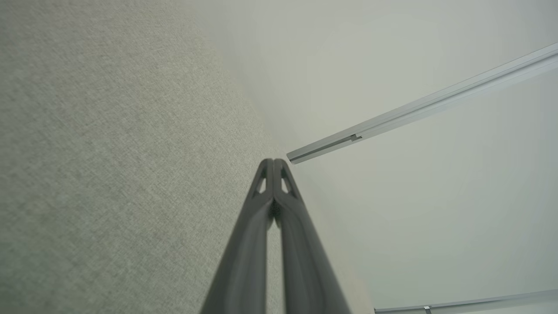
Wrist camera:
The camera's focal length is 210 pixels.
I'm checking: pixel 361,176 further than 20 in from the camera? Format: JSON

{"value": true}

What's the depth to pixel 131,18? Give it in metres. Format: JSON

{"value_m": 0.22}

